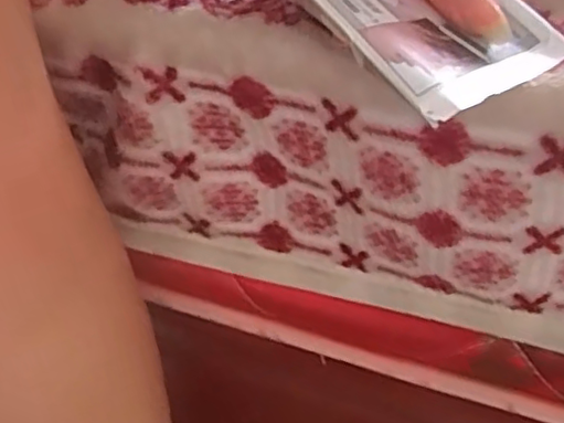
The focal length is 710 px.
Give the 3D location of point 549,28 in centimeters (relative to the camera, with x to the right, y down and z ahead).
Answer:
(9.3, -6.4, 24.1)

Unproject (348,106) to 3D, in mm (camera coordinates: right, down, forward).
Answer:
(24, -37, 250)

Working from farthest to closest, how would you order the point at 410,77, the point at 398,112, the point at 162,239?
the point at 162,239
the point at 398,112
the point at 410,77

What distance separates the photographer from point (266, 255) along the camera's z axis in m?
0.328

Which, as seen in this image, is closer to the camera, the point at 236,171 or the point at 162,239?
the point at 236,171

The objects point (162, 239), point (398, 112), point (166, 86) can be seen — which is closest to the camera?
point (398, 112)

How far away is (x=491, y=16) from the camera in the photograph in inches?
9.27

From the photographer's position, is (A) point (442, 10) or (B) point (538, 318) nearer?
(A) point (442, 10)

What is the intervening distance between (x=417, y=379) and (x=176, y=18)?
203 mm

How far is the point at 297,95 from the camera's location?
0.259 metres

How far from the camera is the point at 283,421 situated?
44.9 cm

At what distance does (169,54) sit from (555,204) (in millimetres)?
151

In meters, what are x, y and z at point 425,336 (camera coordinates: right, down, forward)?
(0.066, 0.057, 0.324)

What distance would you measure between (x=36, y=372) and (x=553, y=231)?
199mm

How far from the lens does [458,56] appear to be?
227mm

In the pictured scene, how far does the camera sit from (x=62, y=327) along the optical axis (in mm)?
268

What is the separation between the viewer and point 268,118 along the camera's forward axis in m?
0.275

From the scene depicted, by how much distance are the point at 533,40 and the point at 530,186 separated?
0.051 m

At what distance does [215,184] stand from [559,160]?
143 millimetres

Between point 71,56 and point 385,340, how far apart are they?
0.623 ft

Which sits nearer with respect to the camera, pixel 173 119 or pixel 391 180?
pixel 391 180

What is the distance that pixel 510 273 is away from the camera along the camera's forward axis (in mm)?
269

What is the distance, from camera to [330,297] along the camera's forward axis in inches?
13.09
